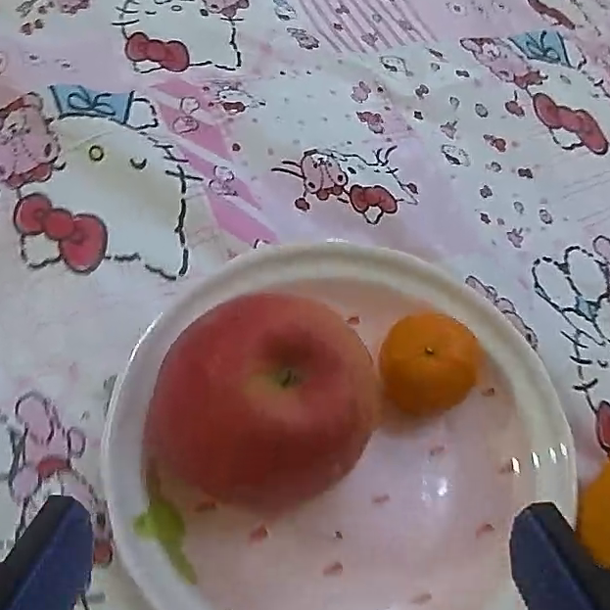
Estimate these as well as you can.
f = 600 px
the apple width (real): 7.8 centimetres
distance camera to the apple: 19.6 centimetres
